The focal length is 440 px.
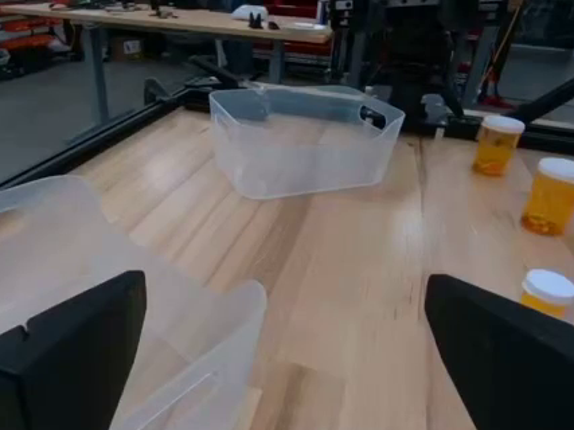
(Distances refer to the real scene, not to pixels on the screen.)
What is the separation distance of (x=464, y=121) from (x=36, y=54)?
15.167ft

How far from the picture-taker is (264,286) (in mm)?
332

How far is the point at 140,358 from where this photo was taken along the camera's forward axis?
0.851 ft

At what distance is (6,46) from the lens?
149.78 inches

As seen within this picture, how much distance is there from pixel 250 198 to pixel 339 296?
167mm

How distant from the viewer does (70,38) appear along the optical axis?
4.500 metres

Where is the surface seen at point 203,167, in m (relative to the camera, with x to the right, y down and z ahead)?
(-0.100, -0.057, 0.514)

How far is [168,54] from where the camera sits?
412.8cm

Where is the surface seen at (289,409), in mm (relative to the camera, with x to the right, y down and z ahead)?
(1, 108, 241)

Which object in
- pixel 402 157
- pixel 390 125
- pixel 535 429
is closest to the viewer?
pixel 535 429

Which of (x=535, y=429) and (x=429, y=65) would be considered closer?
(x=535, y=429)

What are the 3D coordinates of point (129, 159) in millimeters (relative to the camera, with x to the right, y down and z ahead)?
(-193, -68, 520)

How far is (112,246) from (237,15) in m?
2.513

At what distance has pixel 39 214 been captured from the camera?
0.941ft

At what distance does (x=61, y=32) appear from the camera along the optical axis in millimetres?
4415

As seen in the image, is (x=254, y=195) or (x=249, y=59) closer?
(x=254, y=195)

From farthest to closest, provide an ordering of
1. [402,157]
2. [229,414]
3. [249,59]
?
[249,59] → [402,157] → [229,414]

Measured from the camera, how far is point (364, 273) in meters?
0.360

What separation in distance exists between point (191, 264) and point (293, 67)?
3.277 metres

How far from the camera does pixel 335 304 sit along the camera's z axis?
0.323 m

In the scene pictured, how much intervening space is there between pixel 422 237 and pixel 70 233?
309 millimetres

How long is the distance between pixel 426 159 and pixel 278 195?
9.51 inches

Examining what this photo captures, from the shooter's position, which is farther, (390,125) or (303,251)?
(390,125)
